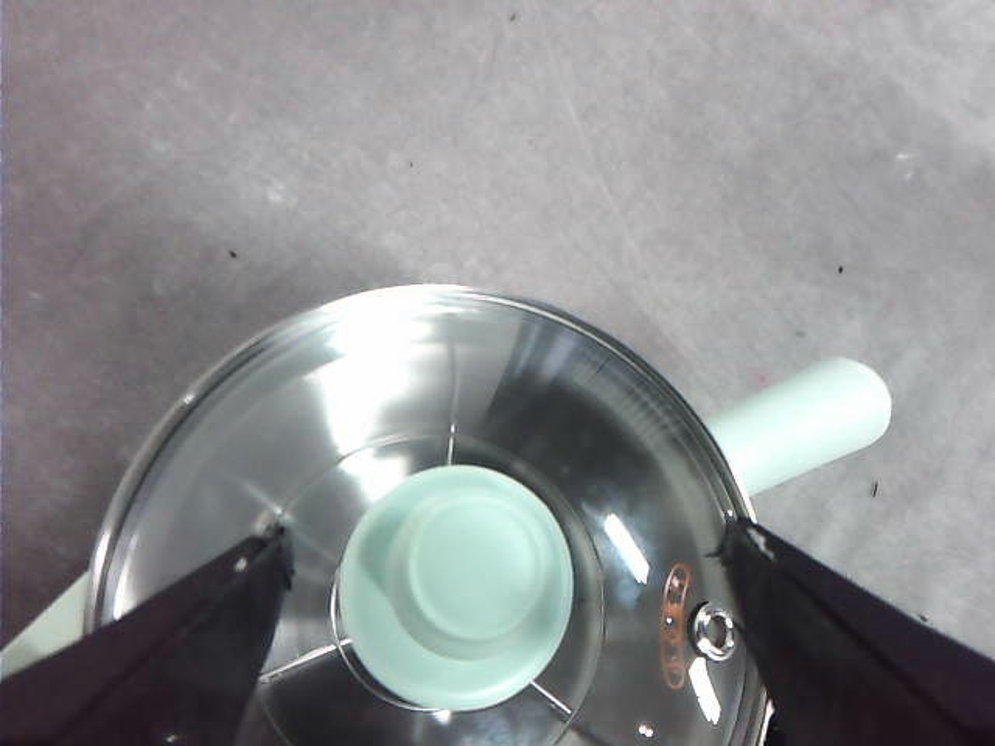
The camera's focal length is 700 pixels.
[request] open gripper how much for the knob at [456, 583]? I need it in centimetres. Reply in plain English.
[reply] The width across the knob at [456, 583] works out to 4.8 cm.
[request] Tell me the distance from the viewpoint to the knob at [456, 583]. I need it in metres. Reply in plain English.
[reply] In camera coordinates, the knob at [456, 583] has a depth of 0.128 m.
